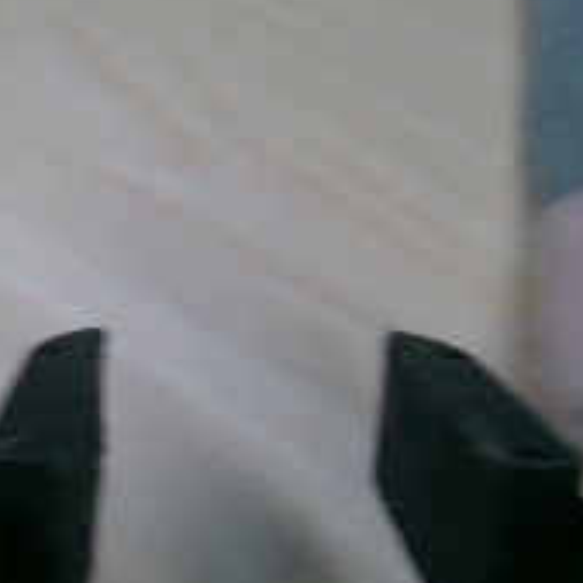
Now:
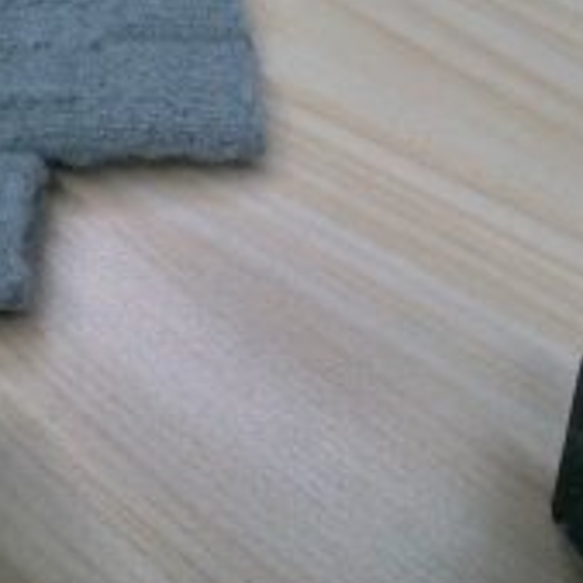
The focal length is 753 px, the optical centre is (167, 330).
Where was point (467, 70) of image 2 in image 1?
[367, 208]
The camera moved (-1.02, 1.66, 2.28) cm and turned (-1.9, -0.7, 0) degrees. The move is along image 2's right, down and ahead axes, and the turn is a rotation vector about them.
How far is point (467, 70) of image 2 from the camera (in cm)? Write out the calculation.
Same point in image 1: (367, 208)
Lens distortion: small
Without the rotation = (367, 208) rotated by (1.9, 0.7, 0) degrees = (378, 182)
Disparity in y = 182 − 70 = 112 px
Pixels from centre = 182 − 330 = -148 px
Depth = (focal length × move down − pixels from centre × move ahead) / disparity = (753 × 1.66 − (-148) × 2.28) / 112 = (1249.98 − (-337.44)) / 112 = 1587.42 / 112 = 14.2 cm
